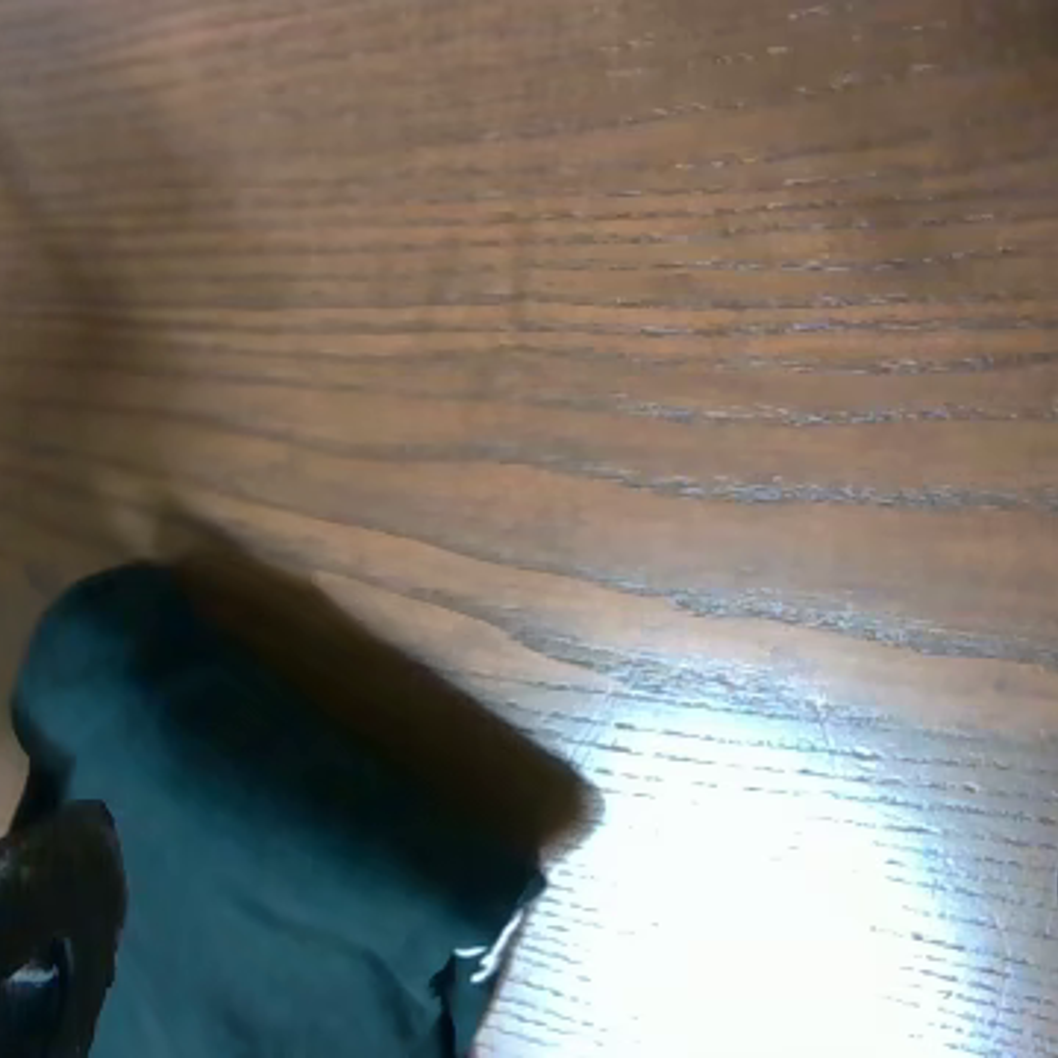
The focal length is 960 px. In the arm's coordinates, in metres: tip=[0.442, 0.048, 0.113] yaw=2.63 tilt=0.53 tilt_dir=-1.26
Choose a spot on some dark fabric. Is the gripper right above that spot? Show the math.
Dark fabric: at (330, 900)
Spot straight below the gripper: (808, 646)
Error right in the image ≈ -0.112 m
Error up in the image ≈ -0.070 m
Image right, in the arm's axes = (cos(yaw), sin(yaw)) = (cos(2.63), sin(2.63)) = (-0.872, 0.490)
Image up, in the arm's axes = (-sin(yaw), cos(yaw)) = (-0.490, -0.872)
Move = error right · image right + error up · image up = -0.112 · (-0.872, 0.490) + (-0.070) · (-0.490, -0.872) = (0.132, 0.006) m
Target = tip + move = (0.442, 0.048) + (0.132, 0.006) = (0.574, 0.054) m
Distance to move = √(0.132² + 0.006²) = 0.132 m
Lined up (within 0.02 m)? 0.132 ≥ 0.02, so no
